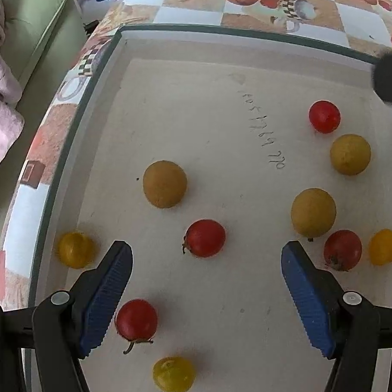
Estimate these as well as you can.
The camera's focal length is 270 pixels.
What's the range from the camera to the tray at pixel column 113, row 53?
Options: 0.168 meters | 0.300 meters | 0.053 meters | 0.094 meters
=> 0.168 meters
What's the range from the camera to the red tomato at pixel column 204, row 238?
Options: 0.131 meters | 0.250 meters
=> 0.131 meters
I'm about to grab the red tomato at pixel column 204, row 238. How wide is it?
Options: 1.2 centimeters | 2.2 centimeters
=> 2.2 centimeters
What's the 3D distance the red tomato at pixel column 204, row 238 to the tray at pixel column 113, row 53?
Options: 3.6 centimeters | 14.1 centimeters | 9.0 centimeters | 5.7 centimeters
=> 14.1 centimeters
